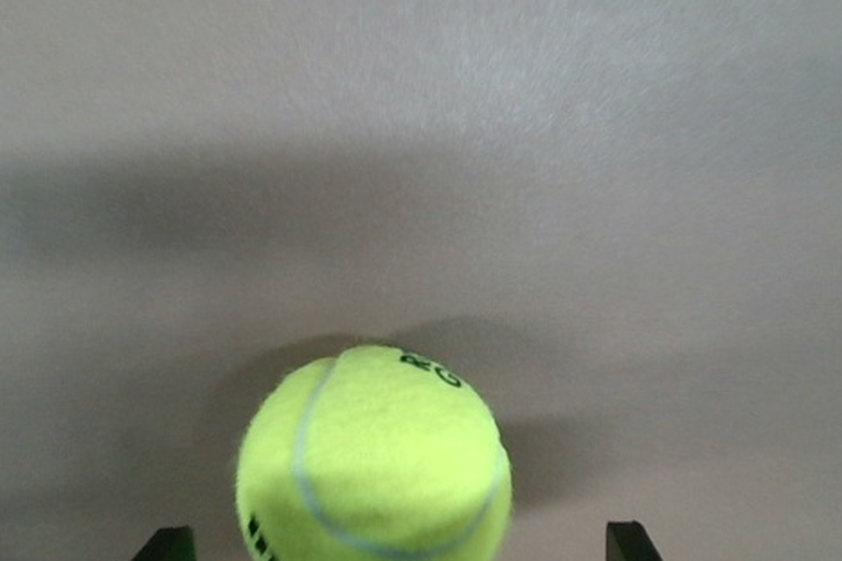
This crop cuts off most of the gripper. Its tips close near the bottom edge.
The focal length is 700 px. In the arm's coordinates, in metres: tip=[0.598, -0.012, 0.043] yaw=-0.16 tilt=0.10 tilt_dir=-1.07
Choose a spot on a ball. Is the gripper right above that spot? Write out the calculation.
Ball: pixel (376, 486)
Spot straight below the gripper: (402, 540)
Gap right in the image ≈ -0.005 m
Gap up in the image ≈ 0.021 m
Image right, in the arm's axes = (cos(yaw), sin(yaw)) = (cos(-0.16), sin(-0.16)) = (0.987, -0.159)
Image up, in the arm's axes = (-sin(yaw), cos(yaw)) = (0.159, 0.987)
Move = gap right × image right + gap up × image up = -0.005 × (0.987, -0.159) + 0.021 × (0.159, 0.987) = (-0.002, 0.022) m
New position = tip + move = (0.598, -0.012) + (-0.002, 0.022) = (0.596, 0.010) m
Distance to move = √((-0.002)² + 0.022²) = 0.022 m
Lined up (within 0.02 m)? 0.022 ≥ 0.02, so no
